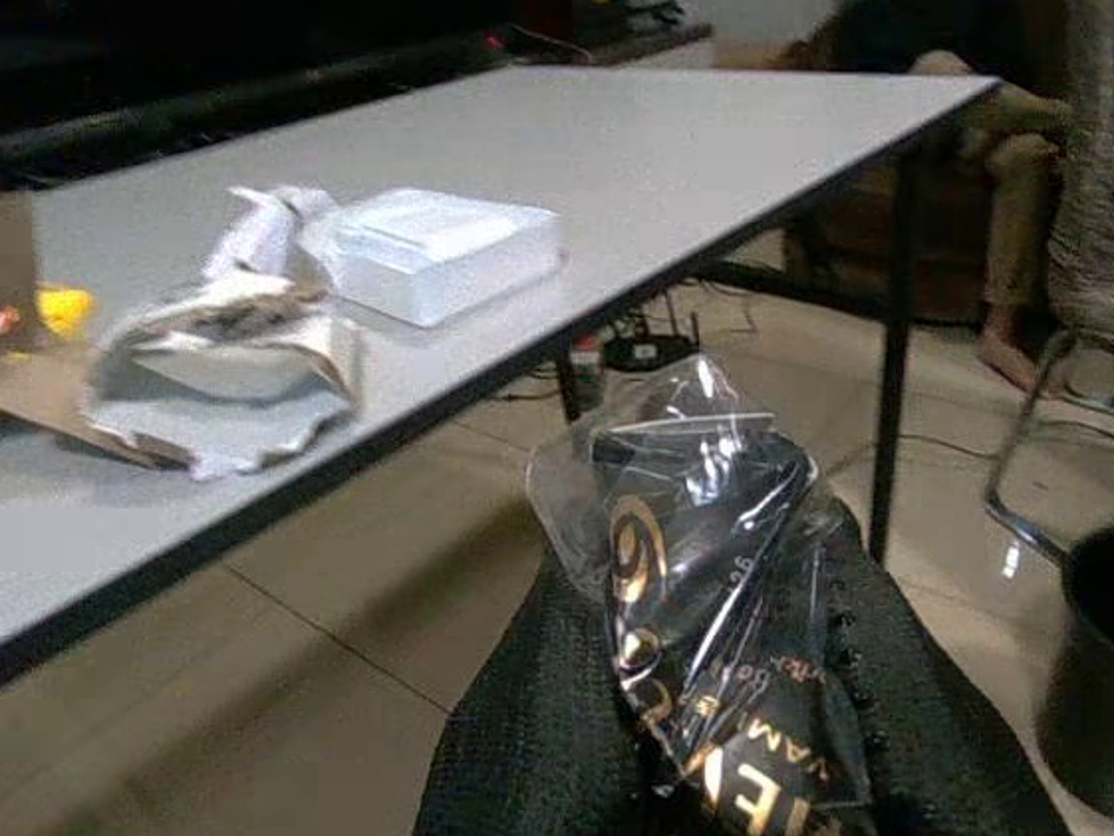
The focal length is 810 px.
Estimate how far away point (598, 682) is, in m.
0.063
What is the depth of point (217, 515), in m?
0.299
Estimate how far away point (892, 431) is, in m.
0.968
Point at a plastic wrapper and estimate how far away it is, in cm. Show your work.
Location: (686, 515)
Edges: (621, 686), (825, 602)
Span in pixels = √((825 − 621)² + (686 − 602)²) = 221 px
Actual span ≈ 2.0 cm
Depth = focal length × actual span / span in pixels = 810 × 2.0 / 221 = 7.3 cm
